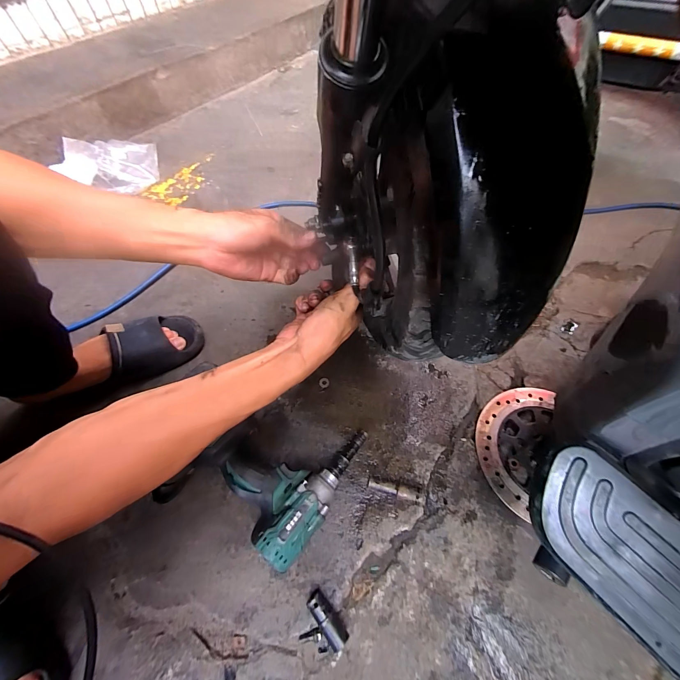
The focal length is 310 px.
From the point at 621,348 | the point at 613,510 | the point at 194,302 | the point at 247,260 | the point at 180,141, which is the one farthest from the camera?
the point at 180,141

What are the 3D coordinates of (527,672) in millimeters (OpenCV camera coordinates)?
(219, 390, 361)

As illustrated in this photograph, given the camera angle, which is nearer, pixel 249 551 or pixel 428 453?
pixel 249 551

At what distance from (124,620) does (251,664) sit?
0.541ft

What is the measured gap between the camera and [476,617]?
1.275 ft

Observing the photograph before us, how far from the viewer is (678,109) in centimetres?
97.1

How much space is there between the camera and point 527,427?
49.9cm

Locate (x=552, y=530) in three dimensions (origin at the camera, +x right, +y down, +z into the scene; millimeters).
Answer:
(125, 113, 182)

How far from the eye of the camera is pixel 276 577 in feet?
1.319

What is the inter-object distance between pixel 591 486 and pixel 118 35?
1616 millimetres

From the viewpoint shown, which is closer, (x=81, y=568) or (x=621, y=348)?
(x=621, y=348)

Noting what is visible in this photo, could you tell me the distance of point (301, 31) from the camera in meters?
1.198

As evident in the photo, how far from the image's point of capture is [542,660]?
36.5 cm

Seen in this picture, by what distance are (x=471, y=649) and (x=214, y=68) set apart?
1531 mm

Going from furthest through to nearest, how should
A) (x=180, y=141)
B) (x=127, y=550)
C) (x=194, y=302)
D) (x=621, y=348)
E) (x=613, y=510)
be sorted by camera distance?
(x=180, y=141)
(x=194, y=302)
(x=127, y=550)
(x=613, y=510)
(x=621, y=348)

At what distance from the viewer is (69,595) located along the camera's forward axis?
37.1 centimetres

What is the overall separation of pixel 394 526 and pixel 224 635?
9.67 inches

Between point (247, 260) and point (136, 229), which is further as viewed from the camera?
point (247, 260)

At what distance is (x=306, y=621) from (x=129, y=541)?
10.12 inches

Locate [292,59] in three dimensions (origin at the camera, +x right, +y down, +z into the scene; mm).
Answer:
(-192, -1127, 1235)

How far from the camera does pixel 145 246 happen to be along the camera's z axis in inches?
12.62

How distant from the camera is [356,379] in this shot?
54.7 cm

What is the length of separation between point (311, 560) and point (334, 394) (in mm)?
237
